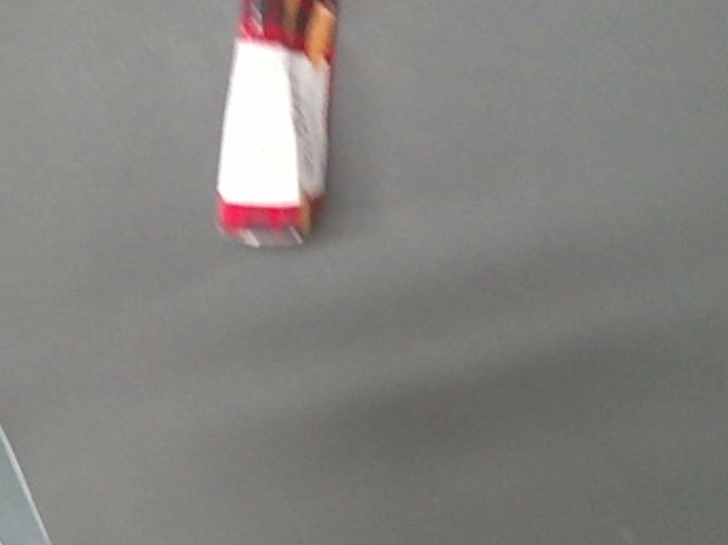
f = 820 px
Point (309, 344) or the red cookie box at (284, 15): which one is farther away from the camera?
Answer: Point (309, 344).
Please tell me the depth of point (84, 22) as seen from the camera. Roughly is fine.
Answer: 0.49 m.
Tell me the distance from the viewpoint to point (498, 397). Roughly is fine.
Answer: 0.53 m.
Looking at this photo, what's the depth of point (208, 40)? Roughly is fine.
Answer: 0.49 m.
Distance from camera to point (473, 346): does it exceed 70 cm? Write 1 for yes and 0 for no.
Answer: 0
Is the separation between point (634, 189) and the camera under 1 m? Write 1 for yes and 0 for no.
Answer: 1
